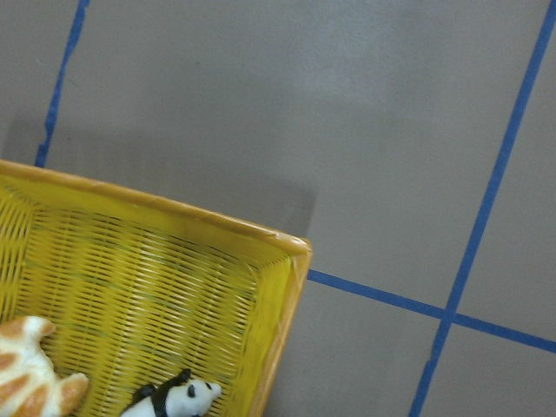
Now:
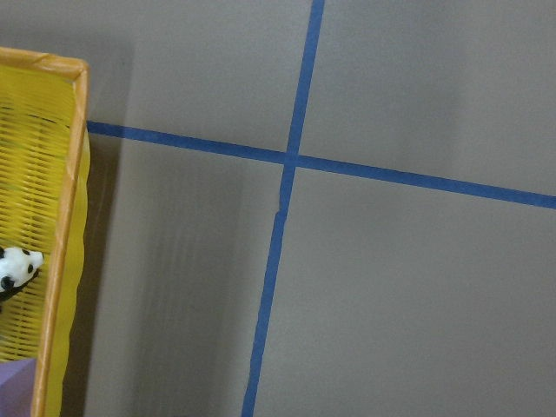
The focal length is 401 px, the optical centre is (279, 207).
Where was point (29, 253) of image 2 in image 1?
[211, 387]
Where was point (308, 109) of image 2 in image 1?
[472, 273]
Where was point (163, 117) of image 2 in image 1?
[336, 262]
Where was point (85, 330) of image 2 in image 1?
out of view
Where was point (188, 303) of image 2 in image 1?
out of view
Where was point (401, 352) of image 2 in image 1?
out of view
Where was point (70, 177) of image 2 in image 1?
[282, 343]
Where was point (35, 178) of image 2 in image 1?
[210, 305]
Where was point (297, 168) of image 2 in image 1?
[452, 325]
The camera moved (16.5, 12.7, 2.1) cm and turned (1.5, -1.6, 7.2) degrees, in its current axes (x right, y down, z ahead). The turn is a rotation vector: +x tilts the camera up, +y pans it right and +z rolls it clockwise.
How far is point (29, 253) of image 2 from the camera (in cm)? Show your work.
Match in image 1: (211, 387)
Lens distortion: small
With the camera's turn undone = (211, 387) rotated by (-1.5, 1.6, -7.2) degrees = (246, 406)
Shift in x = 246 − 29 = 217 px
Pixels from centre = 246 − 279 = -33 px
Depth = (focal length × move right − pixels from centre × move ahead) / shift = (401 × 16.5 − (-33) × 2.1) / 217 = (6616.5 − (-69.3)) / 217 = 6685.8 / 217 = 30.8 cm
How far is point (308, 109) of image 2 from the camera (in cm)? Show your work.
Match in image 1: (472, 273)
Lens distortion: small
With the camera's turn undone = (472, 273) rotated by (-1.5, 1.6, -7.2) degrees = (494, 259)
Shift in x = 494 − 308 = 186 px
Pixels from centre = 494 − 279 = 215 px
Depth = (focal length × move right − pixels from centre × move ahead) / shift = (401 × 16.5 − 215 × 2.1) / 186 = (6616.5 − 451.5) / 186 = 6165 / 186 = 33.1 cm
